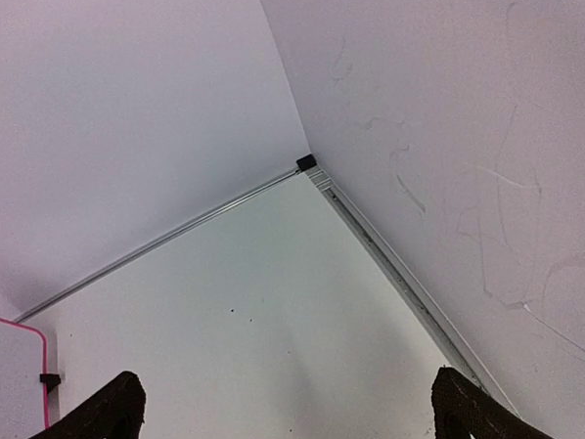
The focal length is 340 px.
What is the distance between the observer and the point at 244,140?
0.54 metres

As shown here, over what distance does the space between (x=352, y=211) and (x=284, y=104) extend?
21.4cm

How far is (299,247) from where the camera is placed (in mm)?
435

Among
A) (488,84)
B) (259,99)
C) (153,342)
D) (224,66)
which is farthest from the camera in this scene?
(259,99)

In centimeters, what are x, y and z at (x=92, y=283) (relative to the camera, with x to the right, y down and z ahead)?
(-35.7, 11.3, 52.3)

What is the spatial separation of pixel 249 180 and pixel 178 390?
14.52 inches

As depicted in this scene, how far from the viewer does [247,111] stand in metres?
0.51

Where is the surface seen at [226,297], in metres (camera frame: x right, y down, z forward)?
(-0.083, 0.099, 0.413)

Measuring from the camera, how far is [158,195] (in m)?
0.54

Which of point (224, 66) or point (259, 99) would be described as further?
point (259, 99)

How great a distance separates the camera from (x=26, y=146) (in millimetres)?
402

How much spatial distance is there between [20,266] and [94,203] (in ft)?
0.74

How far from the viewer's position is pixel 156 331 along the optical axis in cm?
40.4

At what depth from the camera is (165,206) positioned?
55.5 cm

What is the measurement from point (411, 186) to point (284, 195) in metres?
0.26

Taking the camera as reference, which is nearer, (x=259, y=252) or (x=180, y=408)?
(x=180, y=408)

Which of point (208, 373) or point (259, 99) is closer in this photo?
point (208, 373)

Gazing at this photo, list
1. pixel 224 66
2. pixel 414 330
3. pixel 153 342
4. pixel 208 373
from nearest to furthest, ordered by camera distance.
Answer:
pixel 414 330 → pixel 208 373 → pixel 153 342 → pixel 224 66

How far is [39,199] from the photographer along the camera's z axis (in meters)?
0.46

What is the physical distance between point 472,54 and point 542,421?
10.73 inches

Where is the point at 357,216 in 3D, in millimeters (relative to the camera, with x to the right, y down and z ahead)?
(87, -4, 446)

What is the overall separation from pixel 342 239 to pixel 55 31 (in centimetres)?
48.9

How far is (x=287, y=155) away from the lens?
0.58 m
